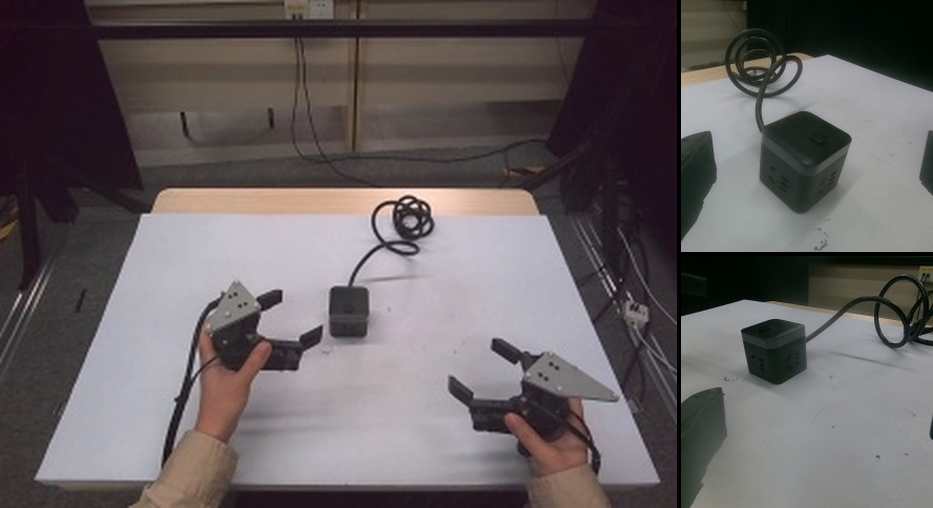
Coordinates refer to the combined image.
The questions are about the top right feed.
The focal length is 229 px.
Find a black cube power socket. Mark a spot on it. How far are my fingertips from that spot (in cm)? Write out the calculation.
Where the fingertips would meet: pixel (814, 141), depth ≈ 11.4 cm
Black cube power socket: pixel (804, 158), depth ≈ 16.5 cm
Ahead = object depth − fingertip depth = 16.5 − 11.4 = 5.1 cm
Right of the fingertips ≈ -0.2 cm
Down from the fingertips ≈ 1.5 cm
Distance = √(ahead² + right² + down²) = √(5.1² + (-0.2)² + 1.5²) = 5.3 cm
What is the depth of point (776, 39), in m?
0.334
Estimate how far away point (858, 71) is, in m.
0.521
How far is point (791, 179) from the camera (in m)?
0.176
